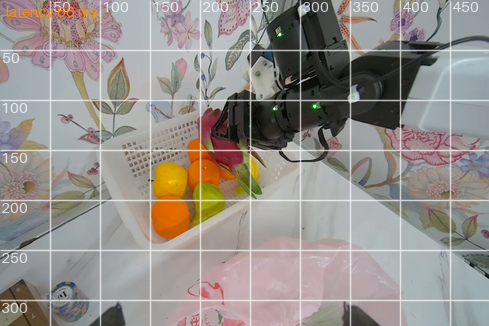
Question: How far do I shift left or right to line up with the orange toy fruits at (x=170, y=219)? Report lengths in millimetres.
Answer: 113 mm left, roughly.

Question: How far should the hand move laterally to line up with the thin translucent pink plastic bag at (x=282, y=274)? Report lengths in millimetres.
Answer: Looks like 60 mm right.

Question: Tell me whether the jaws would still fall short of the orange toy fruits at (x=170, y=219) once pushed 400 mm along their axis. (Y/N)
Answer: N.

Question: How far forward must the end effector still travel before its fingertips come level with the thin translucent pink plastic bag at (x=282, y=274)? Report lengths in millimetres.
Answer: 148 mm more.

